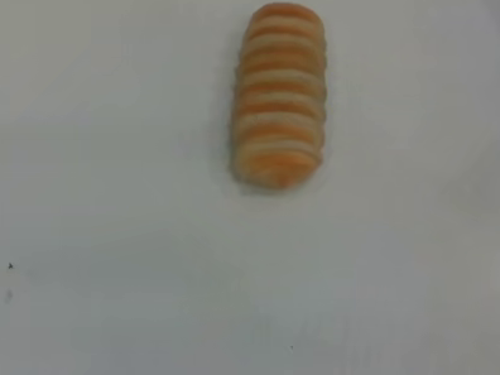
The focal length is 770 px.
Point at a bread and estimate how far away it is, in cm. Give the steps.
Pixel: (279, 95)
Opposite edges: (274, 190), (283, 3)
Apparent size = √((283 − 274)² + (190 − 3)²) = 187 px
Actual size ≈ 13.9 cm
Distance from the camera = focal length × actual size / apparent size = 770 × 13.9 / 187 = 57.2 cm
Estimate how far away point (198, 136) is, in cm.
56.6
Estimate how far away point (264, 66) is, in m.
0.545
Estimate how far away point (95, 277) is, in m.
0.520
